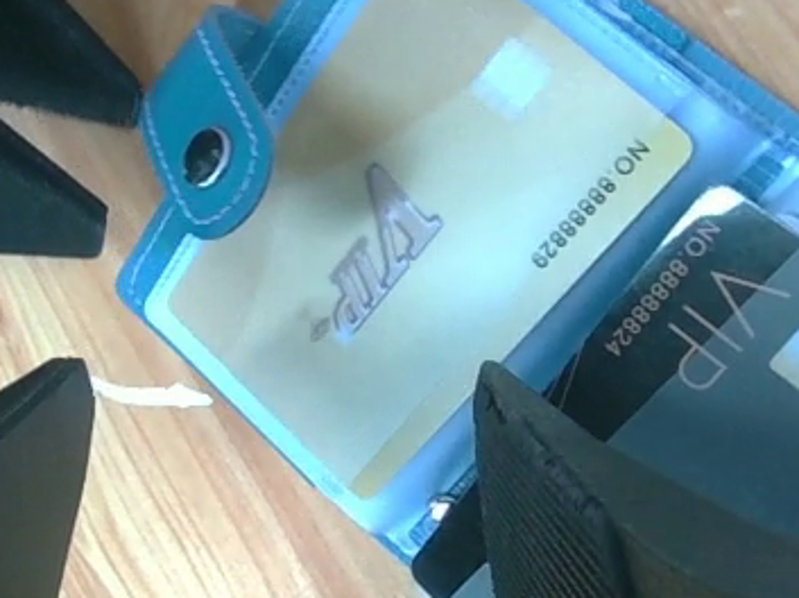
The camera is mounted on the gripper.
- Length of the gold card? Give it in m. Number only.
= 0.084
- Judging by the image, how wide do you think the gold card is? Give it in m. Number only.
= 0.053
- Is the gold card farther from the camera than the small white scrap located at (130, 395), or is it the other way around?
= small white scrap
